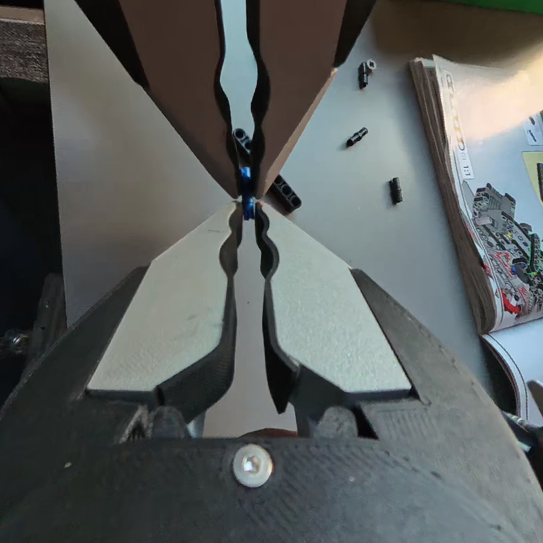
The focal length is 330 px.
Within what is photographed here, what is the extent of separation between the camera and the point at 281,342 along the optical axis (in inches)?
2.99

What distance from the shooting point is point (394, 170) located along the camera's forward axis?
22.1cm

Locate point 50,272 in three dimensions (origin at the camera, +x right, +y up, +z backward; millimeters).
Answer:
(-127, 1, -184)

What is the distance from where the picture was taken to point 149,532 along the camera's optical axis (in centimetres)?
4.6

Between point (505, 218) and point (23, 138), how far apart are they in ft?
1.18

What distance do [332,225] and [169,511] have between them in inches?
6.71

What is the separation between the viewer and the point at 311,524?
48 millimetres

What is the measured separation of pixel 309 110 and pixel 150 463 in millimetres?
106

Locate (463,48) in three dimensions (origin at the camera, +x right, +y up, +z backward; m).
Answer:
(0.153, 0.180, -0.259)

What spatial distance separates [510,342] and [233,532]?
241mm

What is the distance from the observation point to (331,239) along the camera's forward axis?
0.20 m

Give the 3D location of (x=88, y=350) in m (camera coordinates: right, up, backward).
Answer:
(-0.039, -0.016, -0.071)

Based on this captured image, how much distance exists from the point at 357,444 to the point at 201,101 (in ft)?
0.33

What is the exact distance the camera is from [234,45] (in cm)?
18.5

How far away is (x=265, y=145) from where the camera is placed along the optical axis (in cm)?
11.7

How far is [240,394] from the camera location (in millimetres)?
171

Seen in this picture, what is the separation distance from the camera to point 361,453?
0.183ft

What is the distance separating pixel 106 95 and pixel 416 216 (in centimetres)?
19.9
